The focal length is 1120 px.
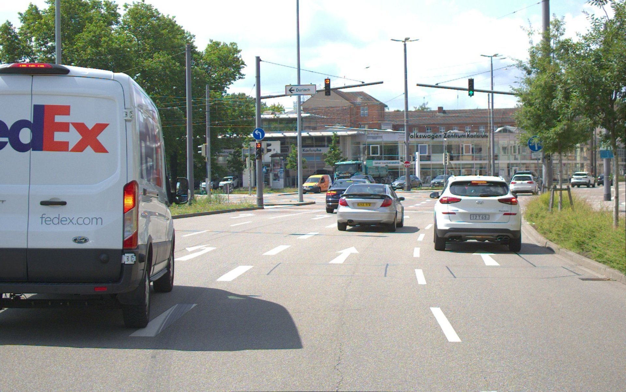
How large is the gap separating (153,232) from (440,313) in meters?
3.78

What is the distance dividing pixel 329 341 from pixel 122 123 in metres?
2.81

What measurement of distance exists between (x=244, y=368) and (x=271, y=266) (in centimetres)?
1041

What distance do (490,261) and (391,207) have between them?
10385 millimetres

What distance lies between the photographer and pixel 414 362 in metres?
9.64

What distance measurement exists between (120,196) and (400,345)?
2941 mm

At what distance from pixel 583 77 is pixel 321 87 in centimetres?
3342

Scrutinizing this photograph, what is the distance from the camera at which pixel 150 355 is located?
9.70 metres

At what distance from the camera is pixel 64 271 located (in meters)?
9.83

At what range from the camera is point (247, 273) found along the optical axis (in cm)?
1800

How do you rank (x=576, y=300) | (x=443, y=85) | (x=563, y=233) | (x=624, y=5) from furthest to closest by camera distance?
(x=443, y=85) → (x=563, y=233) → (x=624, y=5) → (x=576, y=300)

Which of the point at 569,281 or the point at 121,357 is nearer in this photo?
the point at 121,357

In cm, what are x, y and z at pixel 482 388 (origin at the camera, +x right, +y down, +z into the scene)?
(128, 145, 834)

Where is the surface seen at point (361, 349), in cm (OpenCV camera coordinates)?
(46, 143, 1023)

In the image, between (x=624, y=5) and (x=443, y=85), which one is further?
(x=443, y=85)

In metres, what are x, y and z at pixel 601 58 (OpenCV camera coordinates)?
(5.45, -2.48, 20.96)

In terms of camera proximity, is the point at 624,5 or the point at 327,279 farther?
the point at 624,5

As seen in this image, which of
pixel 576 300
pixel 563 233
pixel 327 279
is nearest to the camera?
pixel 576 300

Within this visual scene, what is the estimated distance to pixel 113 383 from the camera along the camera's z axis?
329 inches

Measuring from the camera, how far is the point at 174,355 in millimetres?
9775

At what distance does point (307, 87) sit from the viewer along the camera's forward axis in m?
54.0

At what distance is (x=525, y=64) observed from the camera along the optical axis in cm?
4485

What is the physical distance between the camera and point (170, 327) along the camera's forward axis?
37.6 ft
